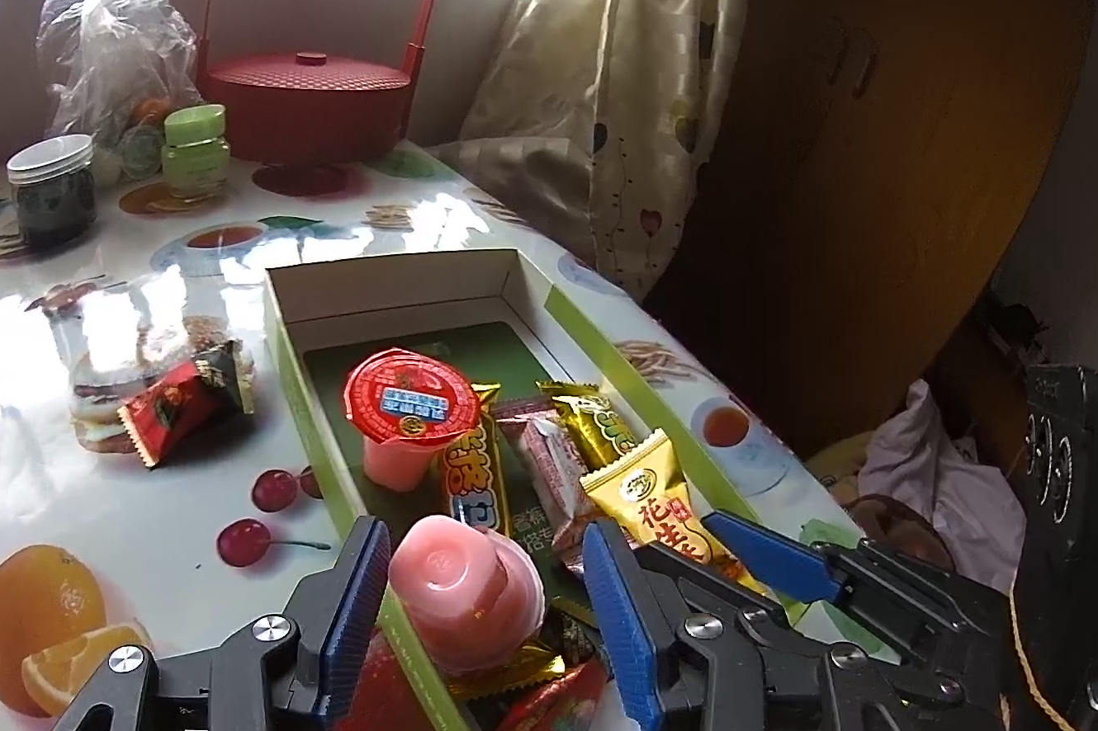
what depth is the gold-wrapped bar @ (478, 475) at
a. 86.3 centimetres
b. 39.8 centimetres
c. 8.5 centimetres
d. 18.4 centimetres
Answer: d.
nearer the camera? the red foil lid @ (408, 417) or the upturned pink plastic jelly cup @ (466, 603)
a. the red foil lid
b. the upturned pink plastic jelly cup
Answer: b.
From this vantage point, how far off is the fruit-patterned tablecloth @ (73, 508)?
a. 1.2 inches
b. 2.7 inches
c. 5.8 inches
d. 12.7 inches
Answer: c.
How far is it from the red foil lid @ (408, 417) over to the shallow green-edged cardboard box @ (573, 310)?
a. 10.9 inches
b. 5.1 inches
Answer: b.
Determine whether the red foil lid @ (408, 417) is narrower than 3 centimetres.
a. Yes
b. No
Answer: b.
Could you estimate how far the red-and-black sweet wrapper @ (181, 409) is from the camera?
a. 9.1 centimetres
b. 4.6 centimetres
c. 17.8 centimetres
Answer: c.
